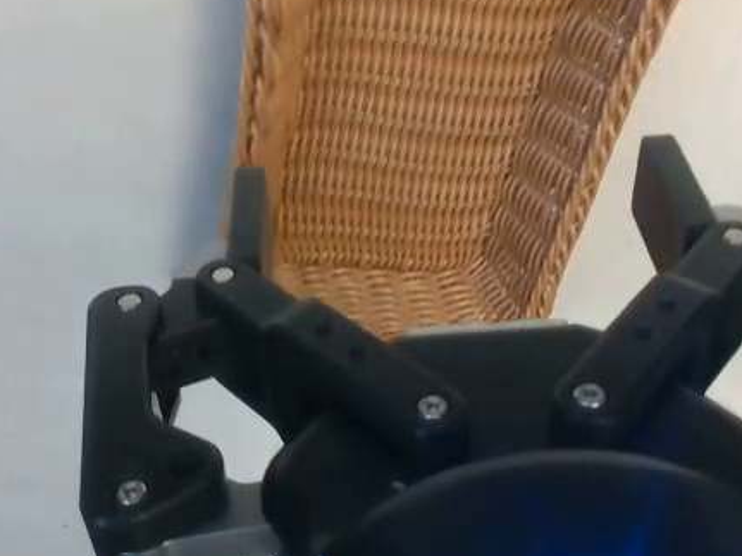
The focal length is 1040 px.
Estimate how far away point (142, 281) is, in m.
0.643
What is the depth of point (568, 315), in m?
0.688
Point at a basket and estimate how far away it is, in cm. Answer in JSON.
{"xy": [448, 45], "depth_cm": 53.6}
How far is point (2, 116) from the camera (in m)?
0.560
